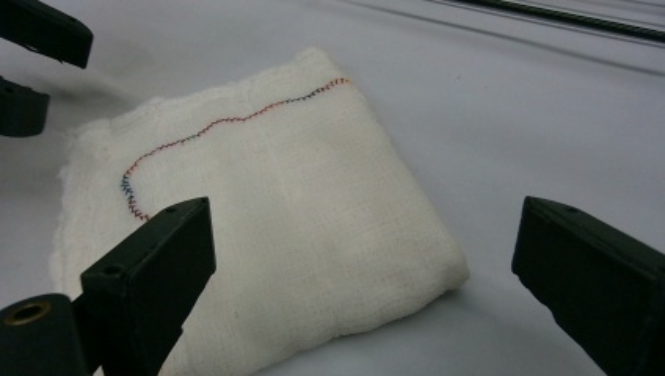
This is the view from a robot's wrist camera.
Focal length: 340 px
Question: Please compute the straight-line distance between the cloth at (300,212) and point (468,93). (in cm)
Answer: 10.8 centimetres

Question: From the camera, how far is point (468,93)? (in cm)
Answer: 17.1 centimetres

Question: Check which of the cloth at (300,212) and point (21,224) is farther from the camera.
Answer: Point (21,224)

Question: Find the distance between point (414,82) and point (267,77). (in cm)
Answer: 7.7 centimetres

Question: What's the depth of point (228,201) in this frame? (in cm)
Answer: 13.4 centimetres

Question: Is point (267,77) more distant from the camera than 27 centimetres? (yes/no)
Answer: No

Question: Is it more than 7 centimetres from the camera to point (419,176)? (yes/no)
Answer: Yes

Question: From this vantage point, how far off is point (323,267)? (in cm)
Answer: 11.6 centimetres

